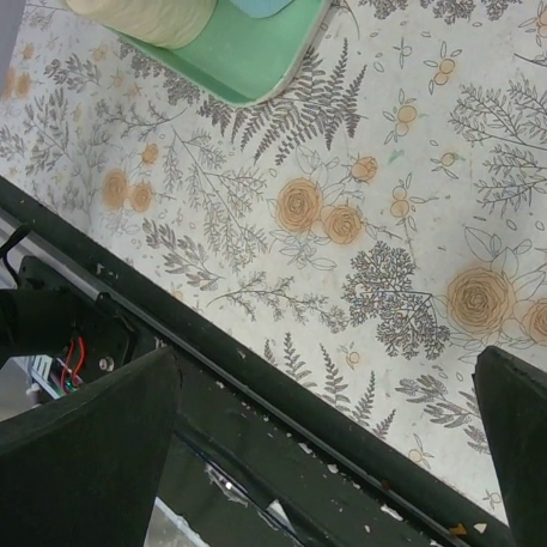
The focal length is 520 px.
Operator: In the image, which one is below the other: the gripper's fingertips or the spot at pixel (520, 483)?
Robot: the spot at pixel (520, 483)
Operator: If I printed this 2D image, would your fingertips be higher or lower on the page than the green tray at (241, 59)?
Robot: lower
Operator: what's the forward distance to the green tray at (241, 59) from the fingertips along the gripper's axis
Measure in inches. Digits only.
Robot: 12.5
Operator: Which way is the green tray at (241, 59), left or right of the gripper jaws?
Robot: left
